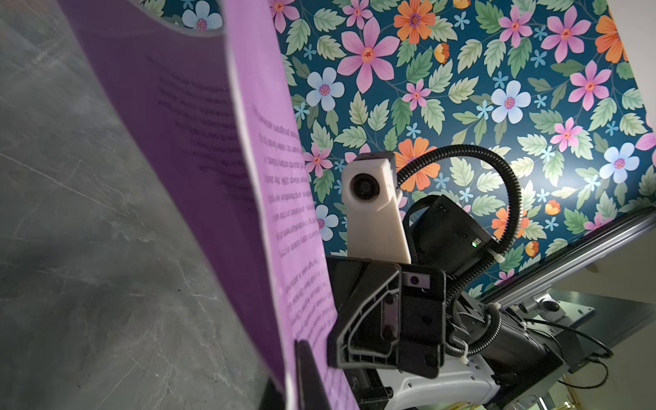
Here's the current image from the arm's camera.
Of the point at x=83, y=218 and the point at x=355, y=298, the one with the larger depth is the point at x=83, y=218.
The picture puts the point at x=183, y=323 at a depth of 31.5cm.
The direct distance between the point at x=429, y=182 and the point at x=83, y=218 works out to 65.7cm.
The camera sees the point at x=429, y=182 at a depth of 67.8cm.
The estimated depth of the point at x=284, y=45 from the camera is 57.1cm.
